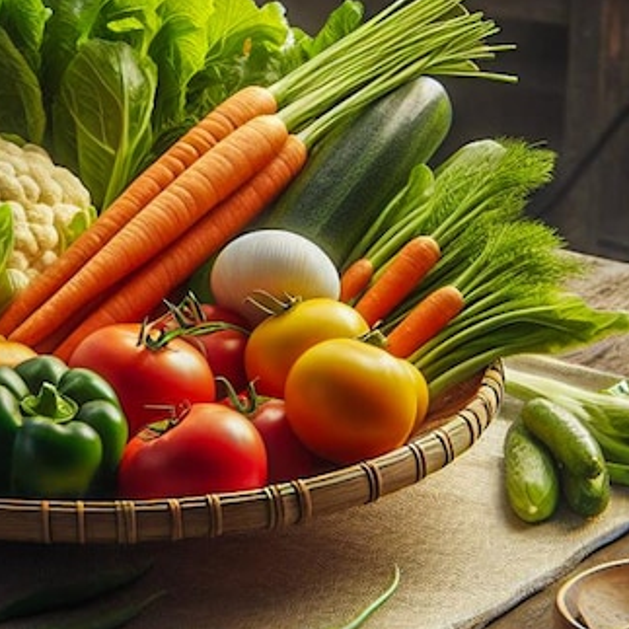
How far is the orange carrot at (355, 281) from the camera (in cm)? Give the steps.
Edges: (371, 263), (339, 299)
Real size: about 3.8 cm
Size in the image = sqrt((371 - 339)^2 + (299 - 263)^2) = 48 px
Focal length: about 1680 px
Depth = focal length * real size / size in the image = 1680 * 3.8 / 48 = 133.0 cm
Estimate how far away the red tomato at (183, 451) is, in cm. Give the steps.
Edges: (120, 460), (265, 448)
Real size: about 9.0 cm
Size in the image = sqrt((265 - 120)^2 + (460 - 448)^2) = 145 px
Depth = focal length * real size / size in the image = 1680 * 9.0 / 145 = 104.3 cm
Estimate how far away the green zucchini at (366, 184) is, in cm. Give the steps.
Edges: (433, 79), (305, 237)
Real size: about 17.4 cm
Size in the image = sqrt((433 - 305)^2 + (237 - 79)^2) = 203 px
Depth = focal length * real size / size in the image = 1680 * 17.4 / 203 = 144.0 cm
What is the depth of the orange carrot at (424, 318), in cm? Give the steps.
Edges: (457, 289), (392, 355)
Real size: about 6.8 cm
Size in the image = sqrt((457 - 392)^2 + (355 - 289)^2) = 93 px
Depth = focal length * real size / size in the image = 1680 * 6.8 / 93 = 122.8 cm
